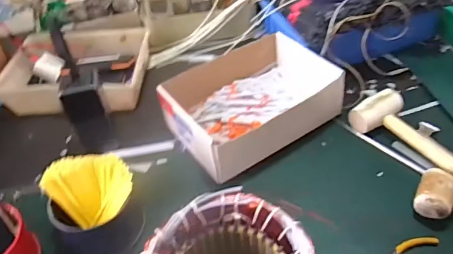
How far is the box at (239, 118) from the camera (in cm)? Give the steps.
Opposite edges: (181, 146), (327, 60)
Real size: about 26.8 cm
Size in pixels = sqrt((327 - 181)^2 + (146 - 60)^2) = 169 px
Focal length: about 420 px
Distance = focal length * real size / size in pixels = 420 * 26.8 / 169 = 66.6 cm
